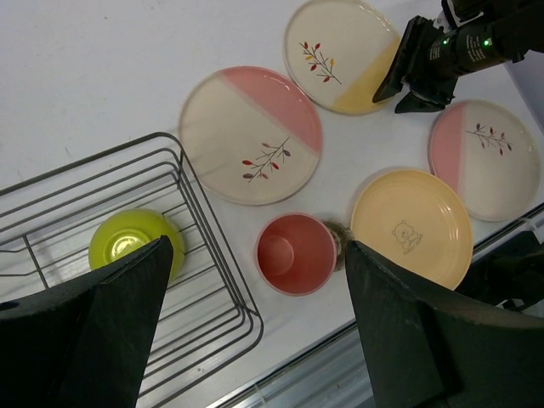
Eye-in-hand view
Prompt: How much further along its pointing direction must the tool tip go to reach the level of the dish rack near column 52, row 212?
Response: 18.0 centimeters more.

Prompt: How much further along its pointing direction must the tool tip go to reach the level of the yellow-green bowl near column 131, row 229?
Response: 13.1 centimeters more.

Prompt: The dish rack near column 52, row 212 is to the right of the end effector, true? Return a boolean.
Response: False

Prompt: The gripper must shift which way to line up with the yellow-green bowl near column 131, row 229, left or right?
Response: It's left for the yellow-green bowl near column 131, row 229.

